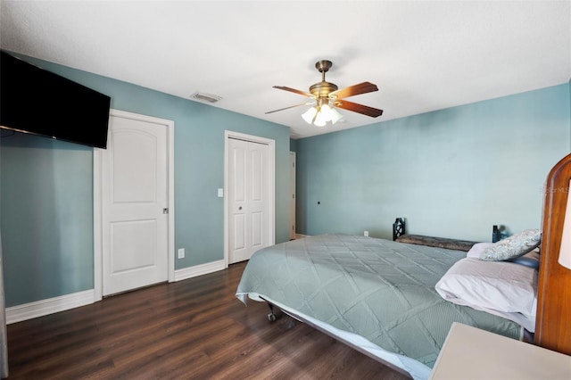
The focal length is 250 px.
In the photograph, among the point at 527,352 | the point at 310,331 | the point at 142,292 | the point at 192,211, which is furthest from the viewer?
the point at 192,211

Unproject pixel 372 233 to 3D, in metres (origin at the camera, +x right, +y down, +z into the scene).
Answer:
(1.60, 0.79, 4.60)

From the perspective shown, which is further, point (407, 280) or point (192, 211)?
point (192, 211)

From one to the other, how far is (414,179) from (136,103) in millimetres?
4123

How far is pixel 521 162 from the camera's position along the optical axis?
10.5 ft

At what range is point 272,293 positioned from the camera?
6.91ft

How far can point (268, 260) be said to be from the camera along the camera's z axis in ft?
7.39

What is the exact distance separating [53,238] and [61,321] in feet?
2.54

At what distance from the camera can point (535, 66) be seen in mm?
2463

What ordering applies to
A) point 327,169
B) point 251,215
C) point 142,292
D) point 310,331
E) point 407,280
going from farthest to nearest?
1. point 327,169
2. point 251,215
3. point 142,292
4. point 310,331
5. point 407,280

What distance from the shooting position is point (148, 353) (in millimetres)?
1838

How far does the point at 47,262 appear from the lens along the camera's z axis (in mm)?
2412

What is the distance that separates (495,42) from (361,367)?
271cm

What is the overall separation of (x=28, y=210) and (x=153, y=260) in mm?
1296

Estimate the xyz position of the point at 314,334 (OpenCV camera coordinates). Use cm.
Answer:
(24, 120, 208)

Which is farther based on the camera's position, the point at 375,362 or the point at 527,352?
the point at 375,362

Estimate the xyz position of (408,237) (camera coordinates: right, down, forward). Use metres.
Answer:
(1.86, 0.73, 3.80)

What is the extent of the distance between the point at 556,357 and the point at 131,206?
346cm

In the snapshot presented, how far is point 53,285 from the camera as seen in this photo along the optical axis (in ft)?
8.01

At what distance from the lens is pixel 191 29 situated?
1.93 metres

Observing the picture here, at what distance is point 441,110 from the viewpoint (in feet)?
12.5

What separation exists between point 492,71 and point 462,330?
2774 millimetres

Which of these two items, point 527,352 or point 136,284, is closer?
point 527,352
